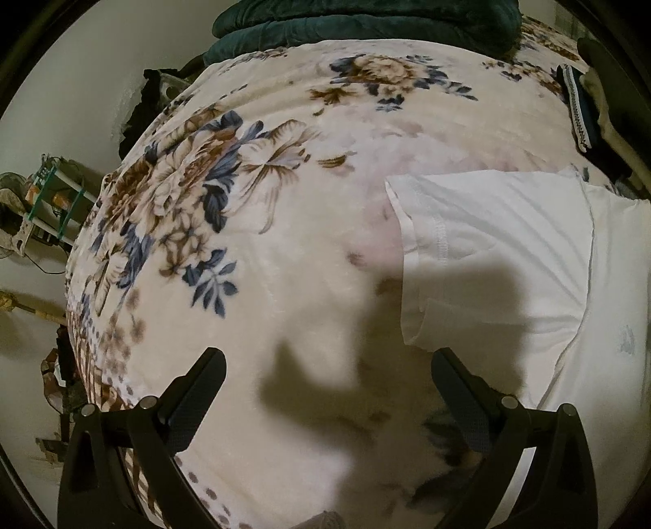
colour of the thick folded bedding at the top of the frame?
dark green
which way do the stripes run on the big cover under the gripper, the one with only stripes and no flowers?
It has flowers, not just stripes.
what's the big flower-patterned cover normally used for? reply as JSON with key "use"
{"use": "covering a bed and keeping people warm"}
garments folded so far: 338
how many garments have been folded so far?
338 garments have been folded so far.
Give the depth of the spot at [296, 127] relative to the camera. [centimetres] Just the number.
22.8
